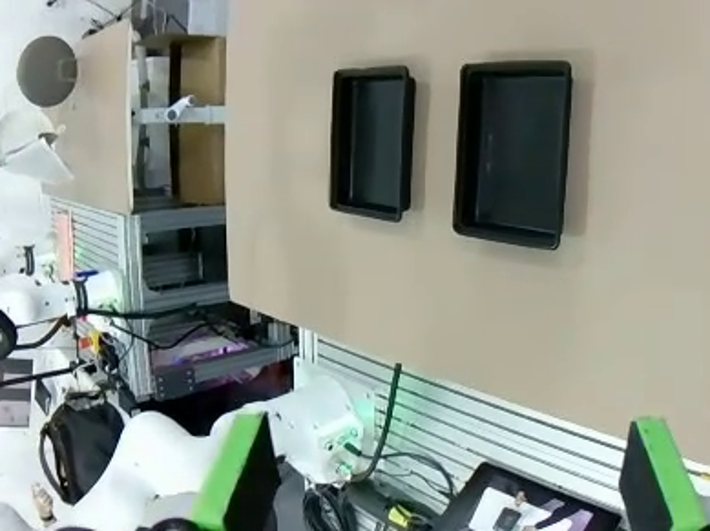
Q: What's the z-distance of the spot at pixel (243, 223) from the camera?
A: approximately 1.13 m
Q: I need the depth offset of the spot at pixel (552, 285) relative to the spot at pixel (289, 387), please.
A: approximately -2.09 m
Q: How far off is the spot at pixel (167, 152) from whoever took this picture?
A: approximately 2.57 m
